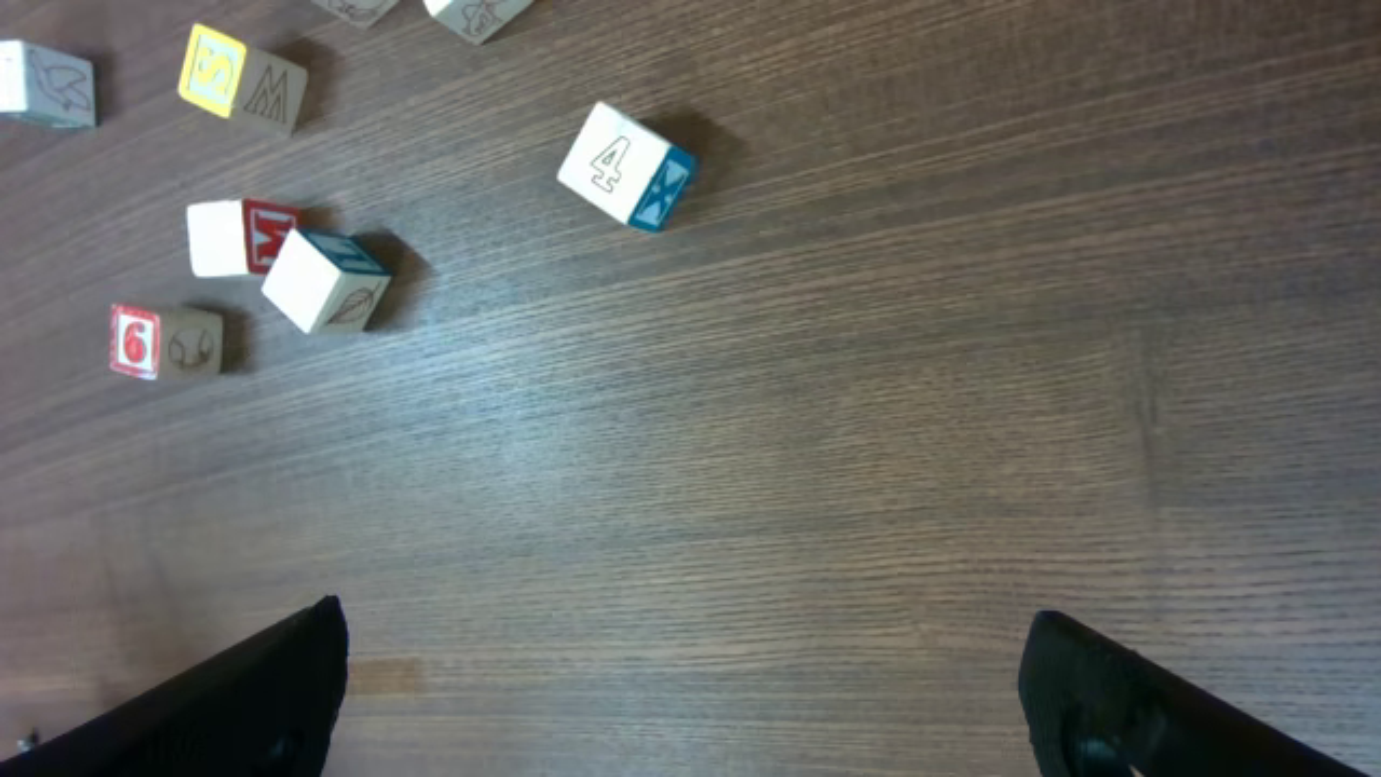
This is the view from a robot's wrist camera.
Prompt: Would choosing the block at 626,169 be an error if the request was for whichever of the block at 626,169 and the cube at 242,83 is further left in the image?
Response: yes

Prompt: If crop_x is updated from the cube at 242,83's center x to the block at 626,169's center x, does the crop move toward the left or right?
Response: right

